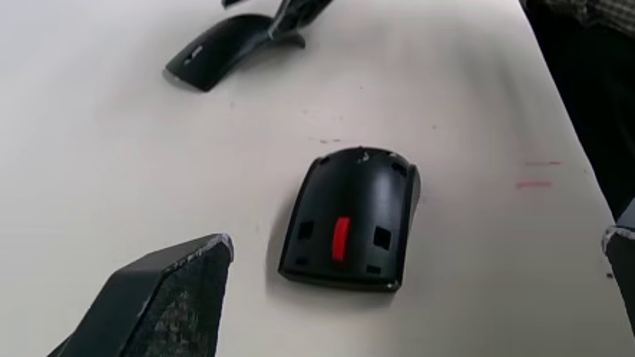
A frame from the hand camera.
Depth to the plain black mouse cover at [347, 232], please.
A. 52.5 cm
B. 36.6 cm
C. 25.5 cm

C.

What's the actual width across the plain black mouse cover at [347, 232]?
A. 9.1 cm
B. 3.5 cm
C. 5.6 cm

C.

